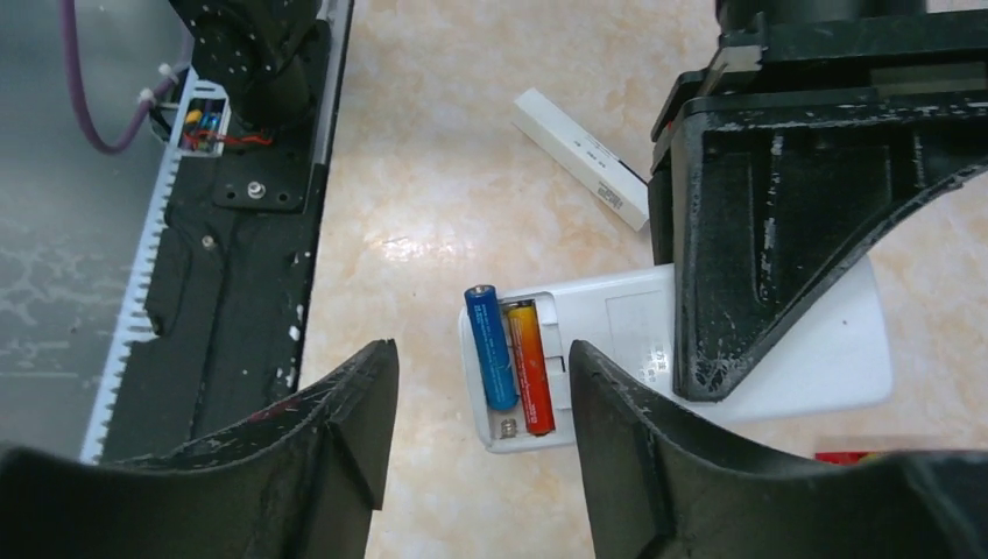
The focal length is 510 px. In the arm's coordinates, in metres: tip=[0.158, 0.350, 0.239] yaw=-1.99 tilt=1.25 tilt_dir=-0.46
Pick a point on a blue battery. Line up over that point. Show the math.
Blue battery: pixel (481, 296)
Where the gripper would land: (475, 366)
Offset right in the picture: about 0.000 m
Offset up in the picture: about 0.020 m
Picture right, in the arm's axes = (cos(yaw), sin(yaw)) = (cos(-1.99), sin(-1.99)) = (-0.407, -0.913)
Picture up, in the arm's axes = (-sin(yaw), cos(yaw)) = (0.913, -0.407)
Move = offset right * picture right + offset up * picture up = 0.000 * (-0.407, -0.913) + 0.020 * (0.913, -0.407) = (0.018, -0.008) m
Target = tip + move = (0.158, 0.350) + (0.018, -0.008) = (0.176, 0.342) m
Distance to move = sqrt(0.018^2 + (-0.008)^2) = 0.01970 m
Already lined up (within 0.02 m)? 0.01970 < 0.02, so yes
